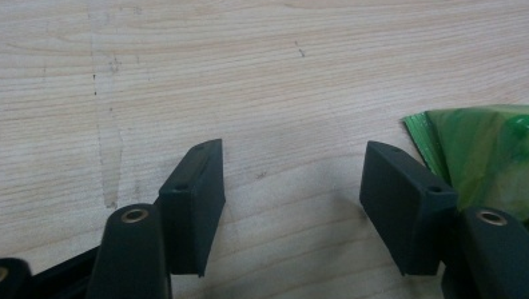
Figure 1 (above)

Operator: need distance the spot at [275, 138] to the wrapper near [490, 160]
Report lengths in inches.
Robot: 3.0
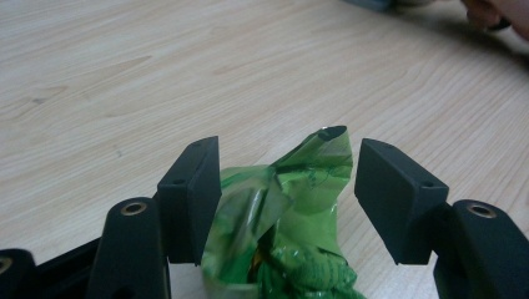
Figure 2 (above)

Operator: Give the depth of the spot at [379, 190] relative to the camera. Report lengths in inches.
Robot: 3.4
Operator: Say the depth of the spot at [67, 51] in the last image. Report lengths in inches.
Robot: 9.7
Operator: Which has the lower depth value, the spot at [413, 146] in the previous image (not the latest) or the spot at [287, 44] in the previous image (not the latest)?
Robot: spot at [413, 146] in the previous image (not the latest)
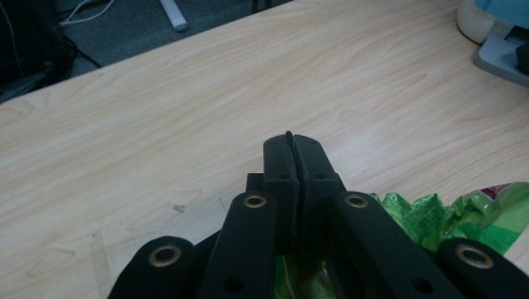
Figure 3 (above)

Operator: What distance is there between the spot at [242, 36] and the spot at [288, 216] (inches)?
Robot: 11.3
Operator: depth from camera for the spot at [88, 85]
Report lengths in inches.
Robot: 11.4
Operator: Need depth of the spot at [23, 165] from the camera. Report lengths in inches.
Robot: 9.4
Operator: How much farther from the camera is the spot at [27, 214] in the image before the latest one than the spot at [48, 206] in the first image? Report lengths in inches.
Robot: 2.1
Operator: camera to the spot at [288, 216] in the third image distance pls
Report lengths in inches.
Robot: 3.3
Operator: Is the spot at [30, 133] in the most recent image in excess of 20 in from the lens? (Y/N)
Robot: N
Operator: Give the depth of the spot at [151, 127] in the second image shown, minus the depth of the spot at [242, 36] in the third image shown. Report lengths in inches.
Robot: -4.8
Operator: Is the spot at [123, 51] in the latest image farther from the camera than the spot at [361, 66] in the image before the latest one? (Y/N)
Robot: Y
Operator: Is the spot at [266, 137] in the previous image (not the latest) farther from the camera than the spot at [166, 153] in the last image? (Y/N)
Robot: N
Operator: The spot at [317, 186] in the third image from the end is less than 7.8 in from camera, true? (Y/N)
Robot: Y
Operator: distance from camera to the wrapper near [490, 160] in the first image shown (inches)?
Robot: 3.7
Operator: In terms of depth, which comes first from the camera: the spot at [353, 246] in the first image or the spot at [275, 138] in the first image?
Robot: spot at [353, 246] in the first image
